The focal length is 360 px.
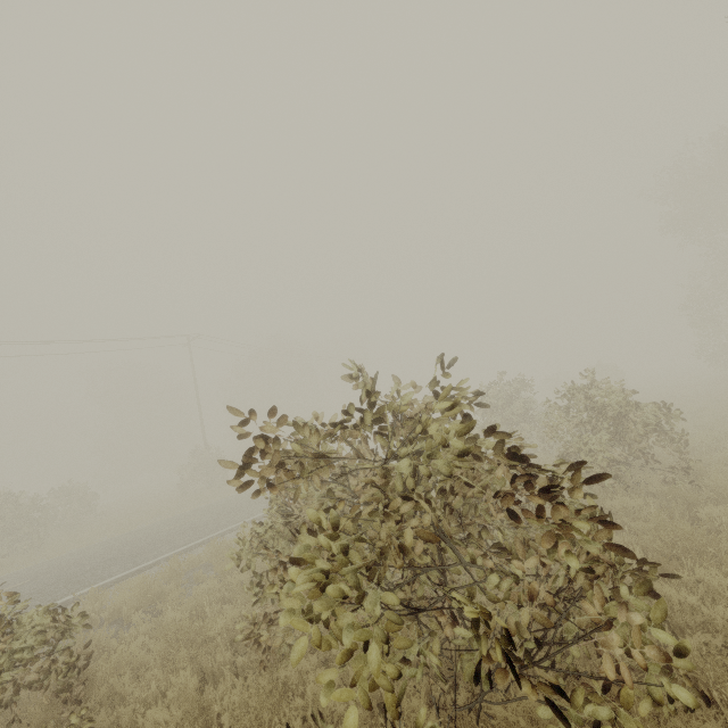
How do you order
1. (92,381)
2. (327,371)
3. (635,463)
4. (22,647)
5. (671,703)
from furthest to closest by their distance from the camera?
(327,371), (92,381), (635,463), (22,647), (671,703)

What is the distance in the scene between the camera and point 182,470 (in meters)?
26.1

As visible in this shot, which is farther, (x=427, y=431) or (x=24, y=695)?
(x=24, y=695)

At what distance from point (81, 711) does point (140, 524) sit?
58.7 feet

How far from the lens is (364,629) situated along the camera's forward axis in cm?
225

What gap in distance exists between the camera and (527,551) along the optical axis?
12.4 feet

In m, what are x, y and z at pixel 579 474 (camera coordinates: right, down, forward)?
(1.49, 0.77, 2.52)

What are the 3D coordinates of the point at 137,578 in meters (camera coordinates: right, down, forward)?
(-5.57, 5.26, 8.93)

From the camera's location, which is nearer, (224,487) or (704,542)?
(704,542)

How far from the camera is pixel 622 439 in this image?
9.00 metres

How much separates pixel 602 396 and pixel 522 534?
700 centimetres

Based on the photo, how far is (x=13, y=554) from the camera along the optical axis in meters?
16.5

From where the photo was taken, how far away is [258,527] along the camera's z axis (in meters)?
5.28

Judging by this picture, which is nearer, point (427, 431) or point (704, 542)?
point (427, 431)

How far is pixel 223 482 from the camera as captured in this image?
26.2 m

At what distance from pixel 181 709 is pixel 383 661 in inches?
133

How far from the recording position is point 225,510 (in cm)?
1652

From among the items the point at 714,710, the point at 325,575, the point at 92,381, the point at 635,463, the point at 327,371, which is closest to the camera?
the point at 325,575
